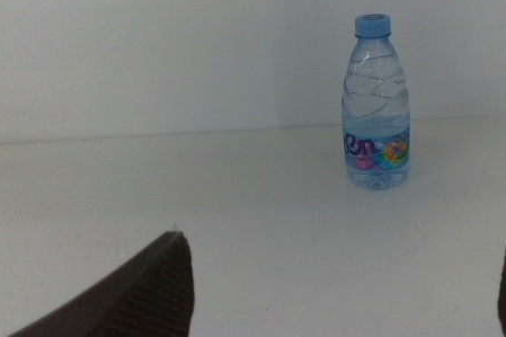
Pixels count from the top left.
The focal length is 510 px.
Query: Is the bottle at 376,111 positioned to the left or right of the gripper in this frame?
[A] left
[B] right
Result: B
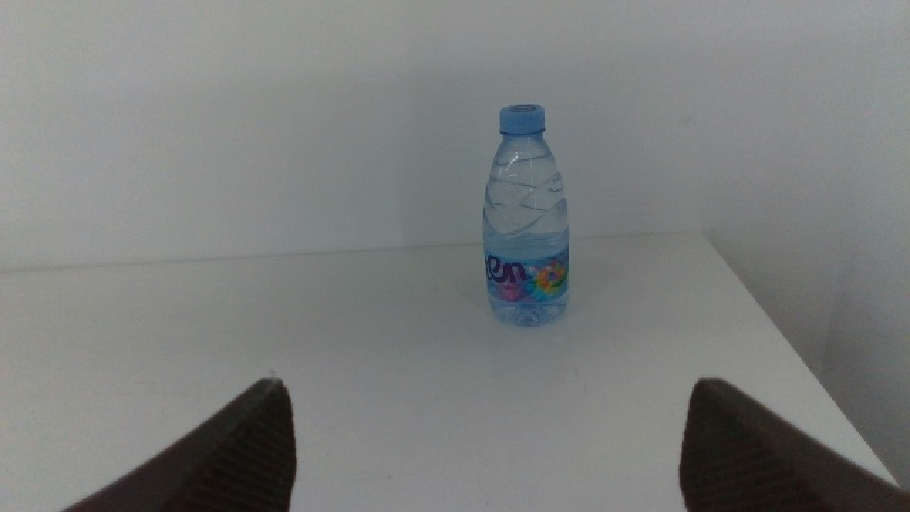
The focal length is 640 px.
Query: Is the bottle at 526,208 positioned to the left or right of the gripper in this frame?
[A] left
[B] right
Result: B
